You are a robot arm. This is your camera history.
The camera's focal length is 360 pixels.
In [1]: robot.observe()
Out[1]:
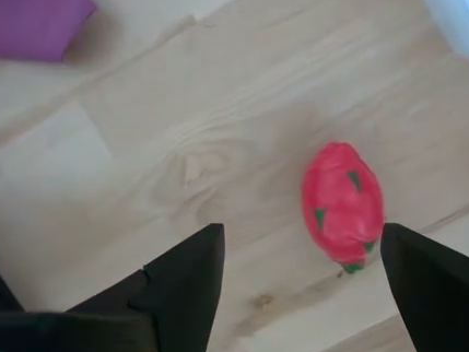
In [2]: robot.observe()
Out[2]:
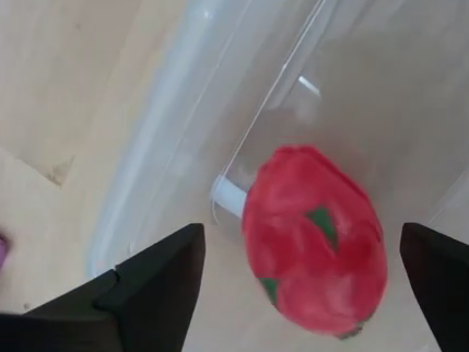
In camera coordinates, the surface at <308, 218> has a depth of 10.3 cm.
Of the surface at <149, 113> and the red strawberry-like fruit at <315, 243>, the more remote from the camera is the surface at <149, 113>.
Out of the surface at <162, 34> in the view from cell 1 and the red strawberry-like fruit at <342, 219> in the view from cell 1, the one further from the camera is the surface at <162, 34> in the view from cell 1.
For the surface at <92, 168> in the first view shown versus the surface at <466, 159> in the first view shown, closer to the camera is the surface at <466, 159> in the first view shown.
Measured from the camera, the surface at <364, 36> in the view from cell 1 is 21.2 cm away.
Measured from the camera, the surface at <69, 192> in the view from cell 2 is 18.2 cm away.
